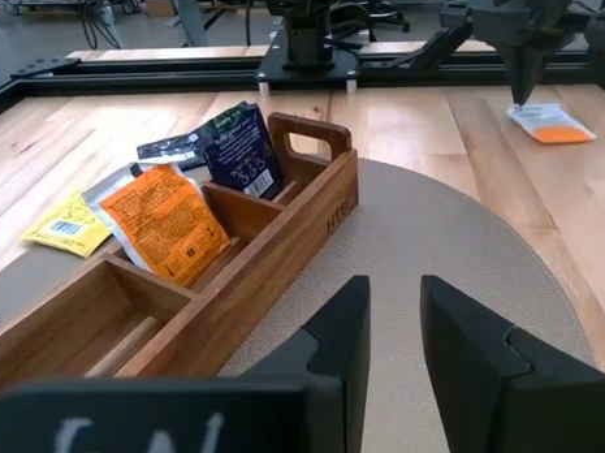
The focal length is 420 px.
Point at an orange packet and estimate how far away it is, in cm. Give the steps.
Position in the image: (172, 223)
Edge pixels: (134, 178), (199, 274)
Size in the image = sqrt((199 - 134)^2 + (274 - 178)^2) = 116 px
Real size ≈ 6.8 cm
Depth = focal length * real size / size in the image = 420 * 6.8 / 116 = 24.6 cm
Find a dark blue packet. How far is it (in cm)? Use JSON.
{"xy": [243, 145], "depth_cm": 29.5}
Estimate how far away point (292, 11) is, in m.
0.466
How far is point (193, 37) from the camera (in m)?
1.945
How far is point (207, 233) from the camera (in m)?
0.270
